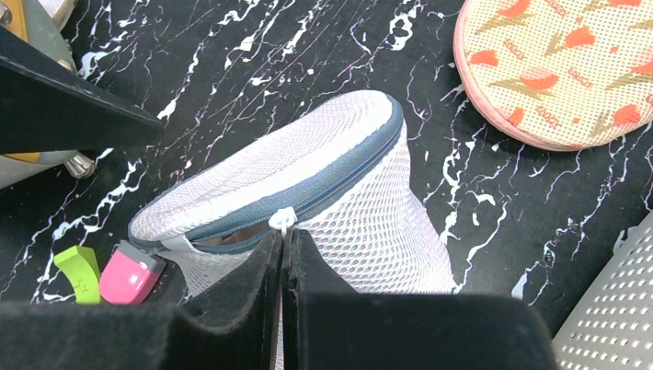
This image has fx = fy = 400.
closest to cam between pixel [87, 156] and pixel [509, 75]? pixel [509, 75]
Order pixel [5, 271] and pixel [429, 249] by distance to the camera: which is closest? pixel [429, 249]
How far into the scene is pixel [538, 190], counting from the camera? Answer in mm. 342 mm
Could you check if pixel [460, 273] is closer to the camera than 200 mm? no
What's the length of the vector from pixel [87, 156] to pixel [460, 273]? Answer in mm. 383 mm
